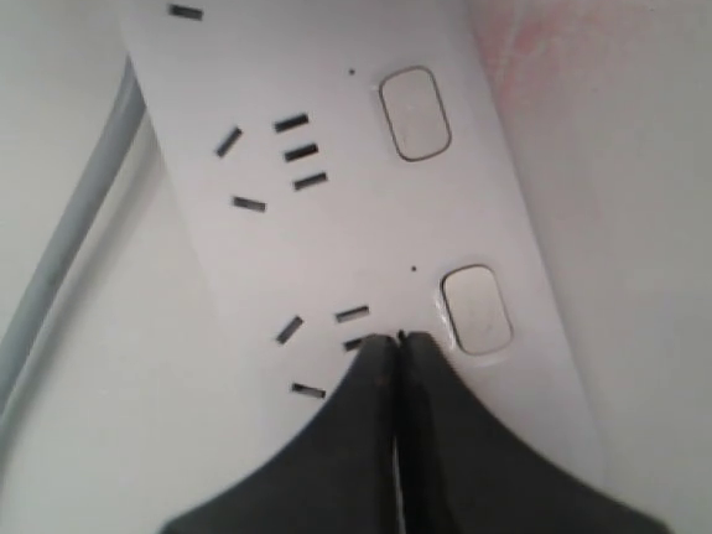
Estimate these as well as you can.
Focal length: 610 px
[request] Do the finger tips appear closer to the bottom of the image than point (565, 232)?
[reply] Yes.
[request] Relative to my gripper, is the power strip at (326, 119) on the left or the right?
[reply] I'd say left.
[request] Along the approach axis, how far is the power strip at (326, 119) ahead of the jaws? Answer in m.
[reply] 0.016 m from the fingertips.
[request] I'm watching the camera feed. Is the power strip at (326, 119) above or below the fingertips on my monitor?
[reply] The power strip at (326, 119) appears above the fingertips in the photo.
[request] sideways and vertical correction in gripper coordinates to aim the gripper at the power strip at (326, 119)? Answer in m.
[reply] The gripper should go 0.015 m to the left and 0.053 m up.
